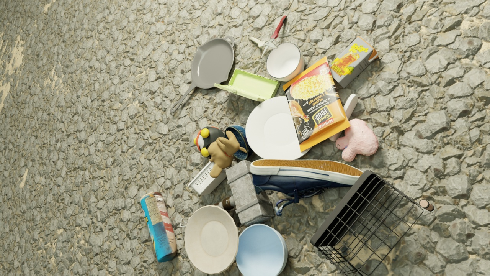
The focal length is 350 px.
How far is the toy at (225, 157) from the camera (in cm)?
104.8
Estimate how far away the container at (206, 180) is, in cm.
111.6
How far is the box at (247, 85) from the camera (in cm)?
112.9
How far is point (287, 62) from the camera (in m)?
1.028
